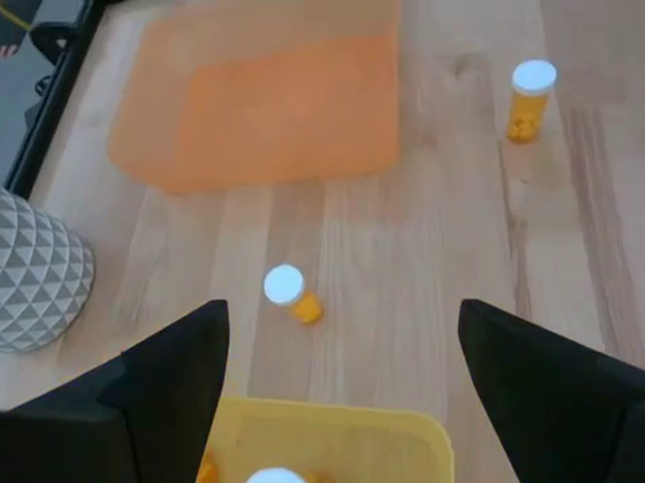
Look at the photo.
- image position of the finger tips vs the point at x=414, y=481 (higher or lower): Higher.
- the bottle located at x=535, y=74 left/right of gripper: Right.
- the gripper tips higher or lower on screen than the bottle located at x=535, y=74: Lower.
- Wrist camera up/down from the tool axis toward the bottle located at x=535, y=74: Up.
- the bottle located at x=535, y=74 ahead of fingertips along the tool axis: 21.5 centimeters.
